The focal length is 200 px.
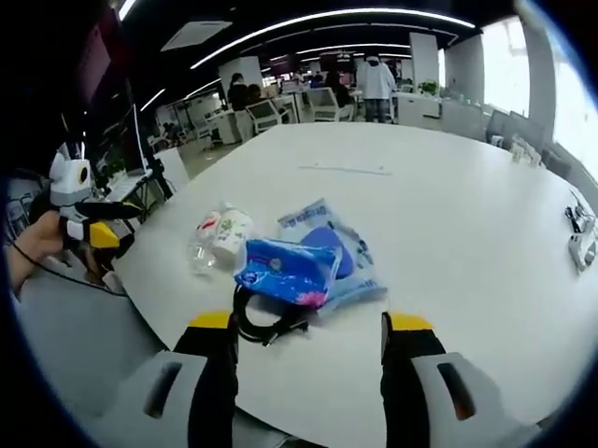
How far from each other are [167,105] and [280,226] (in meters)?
6.26

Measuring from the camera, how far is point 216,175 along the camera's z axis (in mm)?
674

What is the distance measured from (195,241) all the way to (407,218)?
415 mm

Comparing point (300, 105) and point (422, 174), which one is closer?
point (422, 174)

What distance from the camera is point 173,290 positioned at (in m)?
0.30

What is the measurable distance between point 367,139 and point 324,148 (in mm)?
191

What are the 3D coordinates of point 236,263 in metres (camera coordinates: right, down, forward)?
(-0.102, 0.052, 0.269)

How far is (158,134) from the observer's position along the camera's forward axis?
3.94 meters

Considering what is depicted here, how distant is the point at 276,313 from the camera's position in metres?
0.26

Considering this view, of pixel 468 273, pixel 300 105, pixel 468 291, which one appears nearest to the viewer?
pixel 468 291

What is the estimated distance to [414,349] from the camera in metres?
0.06

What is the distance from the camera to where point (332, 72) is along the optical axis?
7.862ft

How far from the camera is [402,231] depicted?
0.33 metres

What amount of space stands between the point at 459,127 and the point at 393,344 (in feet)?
6.93

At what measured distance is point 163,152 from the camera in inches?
61.45

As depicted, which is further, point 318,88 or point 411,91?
point 411,91

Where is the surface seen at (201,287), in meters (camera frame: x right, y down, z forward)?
(-0.190, 0.107, 0.305)
